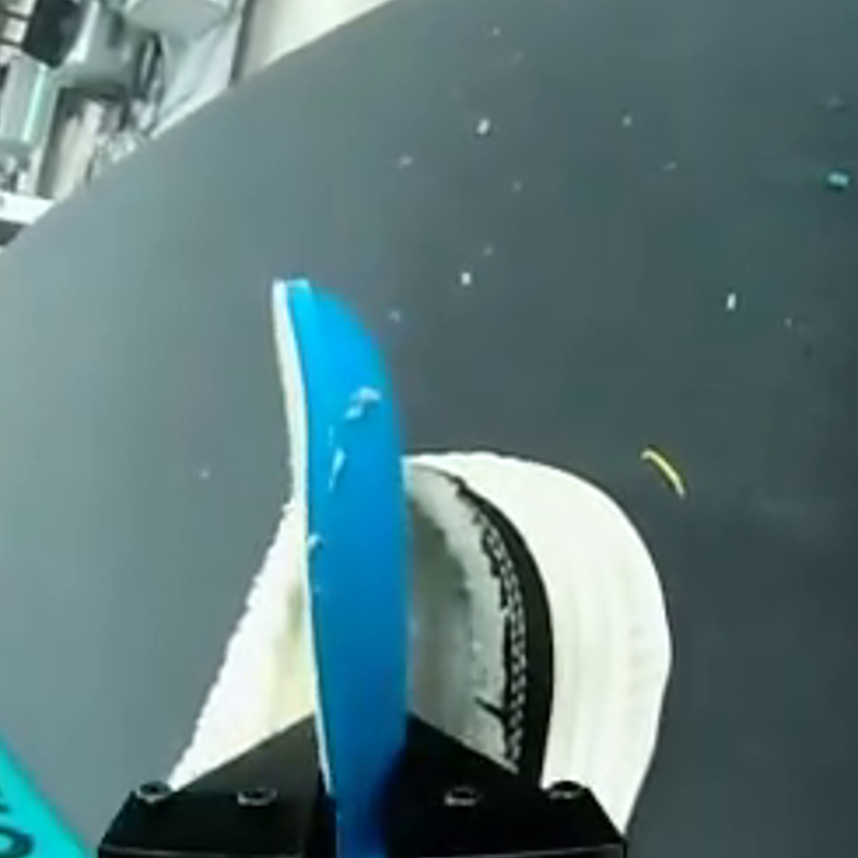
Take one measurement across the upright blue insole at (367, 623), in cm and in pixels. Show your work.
Real size ≈ 1.3 cm
Edge pixels: (312, 628), (410, 620)
Apparent size = √((410 − 312)² + (628 − 620)²) = 98 px
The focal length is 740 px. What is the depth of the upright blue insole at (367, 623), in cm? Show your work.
Distance from the camera = focal length × real size ÷ apparent size = 740 × 1.3 ÷ 98 = 9.8 cm
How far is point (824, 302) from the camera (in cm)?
11.9
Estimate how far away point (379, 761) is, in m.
0.094
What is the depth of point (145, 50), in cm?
194.3
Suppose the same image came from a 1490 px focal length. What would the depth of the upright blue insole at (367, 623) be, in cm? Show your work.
Distance from the camera = focal length × real size ÷ apparent size = 1490 × 1.3 ÷ 98 = 19.8 cm
